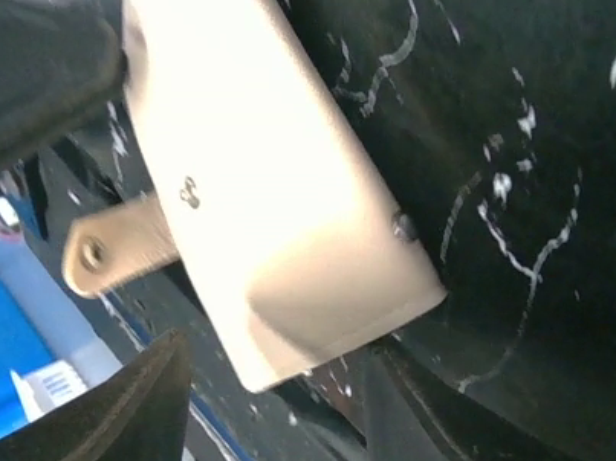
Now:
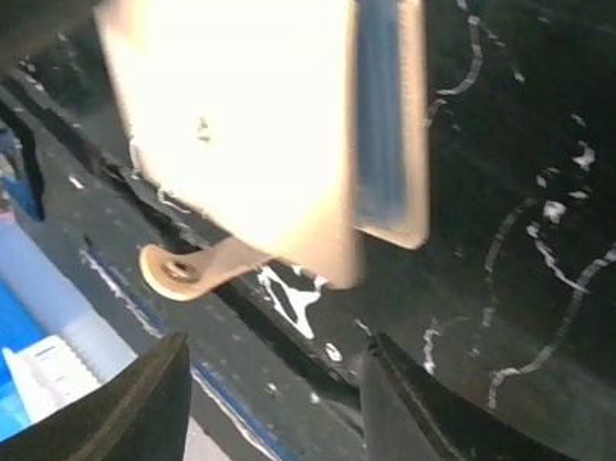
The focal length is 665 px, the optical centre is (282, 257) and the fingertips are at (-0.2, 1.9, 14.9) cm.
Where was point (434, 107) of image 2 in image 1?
[378, 78]
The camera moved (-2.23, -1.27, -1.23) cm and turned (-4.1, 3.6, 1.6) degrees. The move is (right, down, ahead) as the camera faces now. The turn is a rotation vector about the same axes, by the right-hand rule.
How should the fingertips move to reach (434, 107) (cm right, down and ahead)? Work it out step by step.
Match in image 1: (378, 78)
Lens distortion: small
With the camera's turn undone = (378, 78) rotated by (4.1, -3.6, -1.6) degrees = (332, 25)
Shift in x = 332 - 434 = -102 px
Pixels from centre = 332 - 282 = 50 px
Depth = (focal length * move right - pixels from centre * move ahead) / shift = (665 * (-2.23) - 50 * (-1.23)) / (-102) = (-1482.95 - (-61.5)) / (-102) = -1421.45 / (-102) = 13.9 cm
Right of the camera = (x - centre x) * depth / focal length = (434 - 282) * 13.9 / 665 = 3.2 cm
Down from the camera = (y - centre y) * depth / focal length = (107 - 257) * 13.9 / 665 = -3.1 cm
From the fingertips = (right, down, depth) - fingertips = (3.2, -3.1, 13.9) - (-0.2, 1.9, 14.9) = (3.4, -5.0, -1.0) cm
Between the fingers? no
